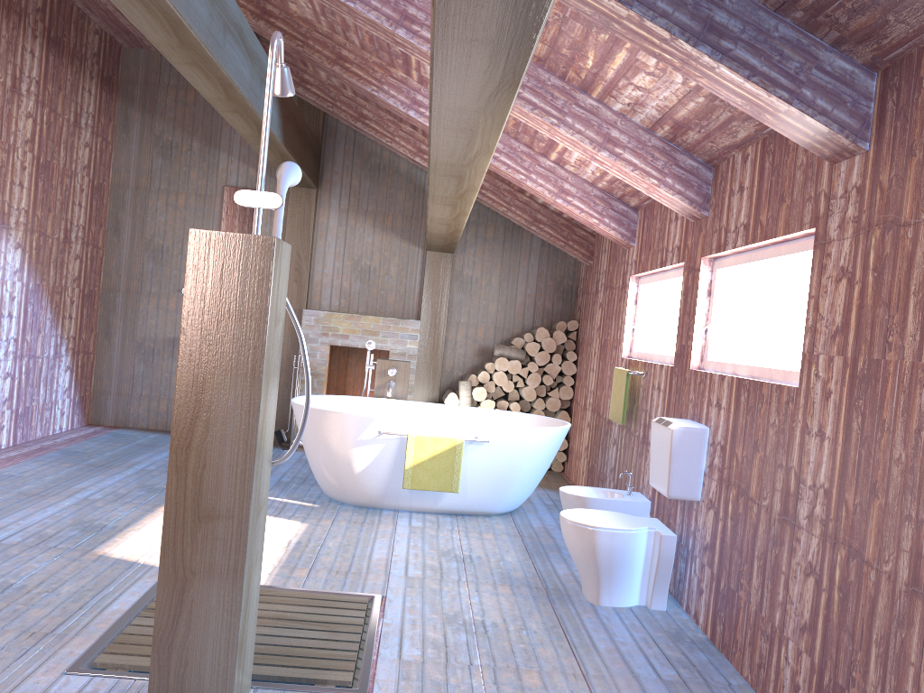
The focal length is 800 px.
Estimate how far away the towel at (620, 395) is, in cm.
530.9
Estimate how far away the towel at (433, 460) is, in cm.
514.7
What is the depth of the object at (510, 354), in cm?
752.4
